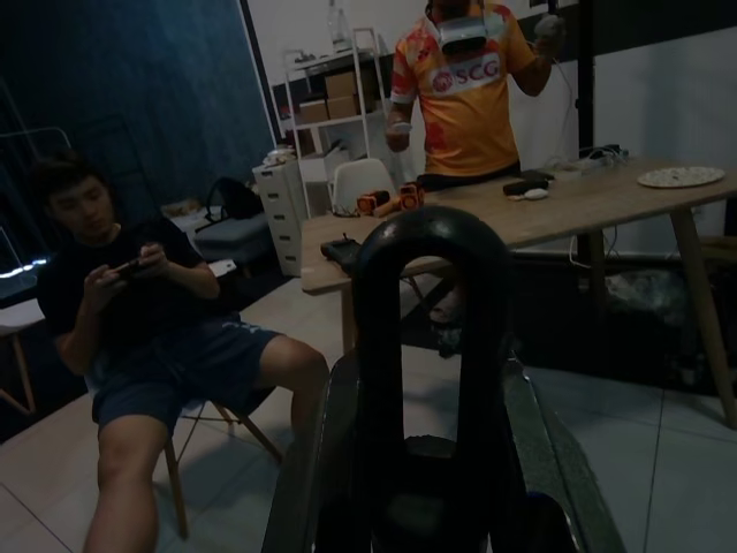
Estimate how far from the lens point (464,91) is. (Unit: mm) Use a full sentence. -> The z-distance from the camera to point (464,91) is 1454 millimetres.
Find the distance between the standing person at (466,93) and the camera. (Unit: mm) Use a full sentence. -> The distance from the camera to the standing person at (466,93) is 1454 millimetres.
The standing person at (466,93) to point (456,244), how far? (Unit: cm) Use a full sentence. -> Point (456,244) lies at a distance from the standing person at (466,93) of about 151.8 centimetres.
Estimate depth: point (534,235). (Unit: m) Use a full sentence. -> Seen from the camera, point (534,235) lies at a depth of 1.002 metres.
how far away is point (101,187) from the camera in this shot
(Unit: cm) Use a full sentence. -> Looking through the camera, point (101,187) is about 118.5 centimetres away.
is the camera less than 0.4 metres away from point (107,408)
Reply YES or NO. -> NO
